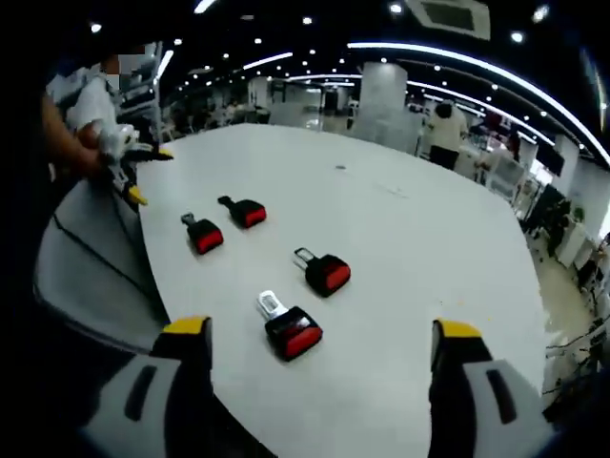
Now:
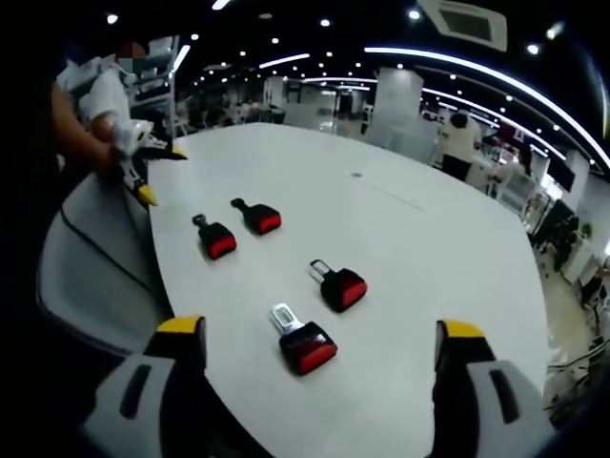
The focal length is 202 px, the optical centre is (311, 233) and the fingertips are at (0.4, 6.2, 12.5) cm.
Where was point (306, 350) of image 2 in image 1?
[291, 334]
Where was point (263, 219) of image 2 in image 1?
[248, 214]
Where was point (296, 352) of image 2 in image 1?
[282, 336]
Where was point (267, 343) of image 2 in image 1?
[254, 330]
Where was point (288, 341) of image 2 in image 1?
[273, 326]
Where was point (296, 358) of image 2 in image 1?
[282, 342]
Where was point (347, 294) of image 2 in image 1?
[331, 278]
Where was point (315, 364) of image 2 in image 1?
[302, 349]
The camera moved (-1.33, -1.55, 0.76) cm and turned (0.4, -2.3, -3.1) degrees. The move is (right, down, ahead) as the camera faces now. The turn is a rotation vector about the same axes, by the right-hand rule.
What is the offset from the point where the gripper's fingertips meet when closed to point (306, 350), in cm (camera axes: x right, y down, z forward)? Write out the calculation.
In image 1: (291, 334)
Lens distortion: too large to triangulate
Estimated depth ≈ 17.9 cm
Right of the camera ≈ -0.5 cm
Down from the camera ≈ 11.8 cm
Offset = (right, down, depth) − fingertips = (-0.5, 11.8, 17.9) − (0.4, 6.2, 12.5) = (-0.9, 5.6, 5.4) cm
Would the fingertips close on that exact spot? no
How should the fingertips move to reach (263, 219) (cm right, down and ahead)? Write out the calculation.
In image 1: (248, 214)
Lens distortion: small
Without the rotation = (248, 214) rotated by (-0.4, 2.3, 3.1) degrees = (258, 213)
Shift in y = 213 − 219 = -6 px, too small to triangulate
Estimated depth ≈ 35.0 cm
Right of the camera ≈ -8.5 cm
Down from the camera ≈ -2.4 cm
Offset = (right, down, depth) − fingertips = (-8.5, -2.4, 35.0) − (0.4, 6.2, 12.5) = (-8.9, -8.6, 22.5) cm
Would the fingertips close on that exact spot? no
